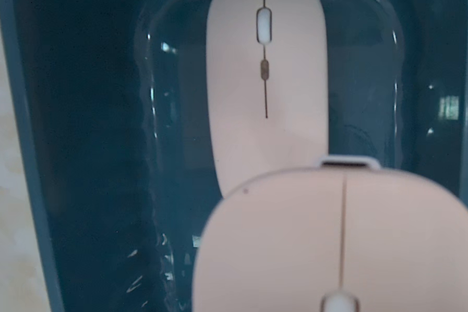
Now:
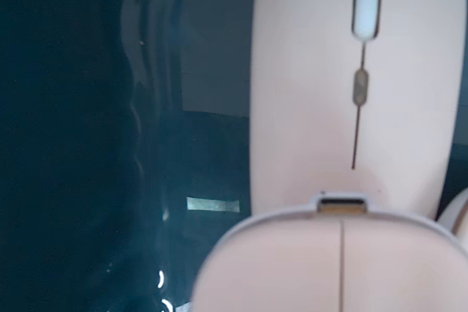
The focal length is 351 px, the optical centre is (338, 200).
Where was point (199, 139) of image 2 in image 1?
[180, 113]
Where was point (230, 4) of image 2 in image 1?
[196, 31]
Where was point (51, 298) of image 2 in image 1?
[89, 192]
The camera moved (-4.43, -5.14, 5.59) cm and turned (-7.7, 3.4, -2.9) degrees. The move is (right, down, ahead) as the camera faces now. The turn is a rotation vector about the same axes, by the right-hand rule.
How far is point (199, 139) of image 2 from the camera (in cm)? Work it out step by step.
In image 1: (180, 113)
Lens distortion: small, but non-square pixels can throw off triangulation
Depth: about 11.3 cm
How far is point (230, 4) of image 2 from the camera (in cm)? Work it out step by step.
In image 1: (196, 31)
Lens distortion: small, but non-square pixels can throw off triangulation
Depth: about 10.1 cm
